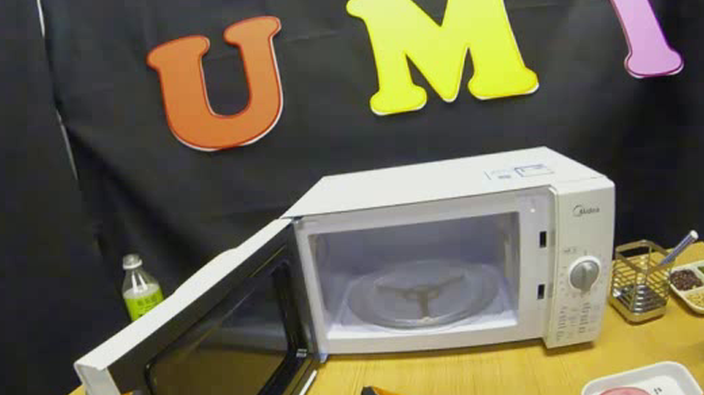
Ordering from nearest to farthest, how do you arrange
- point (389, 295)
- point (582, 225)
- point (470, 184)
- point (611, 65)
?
point (582, 225)
point (470, 184)
point (389, 295)
point (611, 65)

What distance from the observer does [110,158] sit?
81.2 centimetres

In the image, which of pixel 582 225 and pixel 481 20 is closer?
pixel 582 225

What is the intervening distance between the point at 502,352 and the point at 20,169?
962 mm

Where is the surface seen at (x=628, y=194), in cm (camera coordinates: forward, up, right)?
(80.5, 1.3, 61.1)

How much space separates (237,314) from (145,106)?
0.651 m

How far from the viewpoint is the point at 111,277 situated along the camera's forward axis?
2.852ft

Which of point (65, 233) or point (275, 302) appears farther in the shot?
point (65, 233)

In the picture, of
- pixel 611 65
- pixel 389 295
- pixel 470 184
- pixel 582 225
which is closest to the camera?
pixel 582 225

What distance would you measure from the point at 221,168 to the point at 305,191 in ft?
0.592

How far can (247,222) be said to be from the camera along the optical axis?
2.836 feet

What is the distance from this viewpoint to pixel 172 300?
305 millimetres

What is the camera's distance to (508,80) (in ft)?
2.629

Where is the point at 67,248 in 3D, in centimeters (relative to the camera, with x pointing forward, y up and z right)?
(78.4, -12.5, -61.2)

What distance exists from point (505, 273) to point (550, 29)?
57.4 cm

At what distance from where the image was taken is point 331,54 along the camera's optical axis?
0.821m

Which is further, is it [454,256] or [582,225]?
[454,256]

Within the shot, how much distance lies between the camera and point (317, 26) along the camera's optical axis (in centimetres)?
81.0

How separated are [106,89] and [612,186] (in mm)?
941

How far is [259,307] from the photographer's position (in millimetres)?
430

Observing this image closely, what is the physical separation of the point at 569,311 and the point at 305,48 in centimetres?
70.2

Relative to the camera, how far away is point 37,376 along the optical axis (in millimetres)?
687

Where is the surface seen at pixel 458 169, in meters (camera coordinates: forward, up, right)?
(0.638, 0.047, 0.161)
